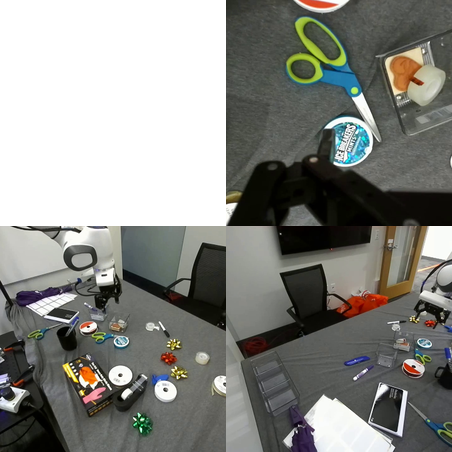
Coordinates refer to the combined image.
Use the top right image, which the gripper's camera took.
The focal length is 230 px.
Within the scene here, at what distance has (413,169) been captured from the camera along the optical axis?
15.11 inches

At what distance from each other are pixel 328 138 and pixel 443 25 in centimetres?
26.8

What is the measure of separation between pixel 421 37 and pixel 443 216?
0.947 feet

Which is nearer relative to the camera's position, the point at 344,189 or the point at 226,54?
the point at 344,189

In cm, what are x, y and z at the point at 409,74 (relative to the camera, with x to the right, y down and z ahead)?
(9.4, -5.2, 30.2)

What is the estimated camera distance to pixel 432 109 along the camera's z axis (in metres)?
0.343

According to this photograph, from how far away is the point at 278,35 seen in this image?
308 mm

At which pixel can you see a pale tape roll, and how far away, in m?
(425, 84), 0.292 m

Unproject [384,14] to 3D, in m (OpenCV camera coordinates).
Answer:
(0.062, -0.133, 0.306)

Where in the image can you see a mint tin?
(353, 142)

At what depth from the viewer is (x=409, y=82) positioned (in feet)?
0.999

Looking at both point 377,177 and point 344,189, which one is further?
point 377,177

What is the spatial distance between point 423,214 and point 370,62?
272 mm

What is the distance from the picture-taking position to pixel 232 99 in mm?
331

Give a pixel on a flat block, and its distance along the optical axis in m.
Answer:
[403,72], 0.302 m

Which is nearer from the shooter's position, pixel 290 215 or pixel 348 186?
pixel 348 186

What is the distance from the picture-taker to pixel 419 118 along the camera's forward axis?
30.0 cm

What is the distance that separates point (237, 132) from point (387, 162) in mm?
234

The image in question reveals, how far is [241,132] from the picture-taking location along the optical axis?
0.345m

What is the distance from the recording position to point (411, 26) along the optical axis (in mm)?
312
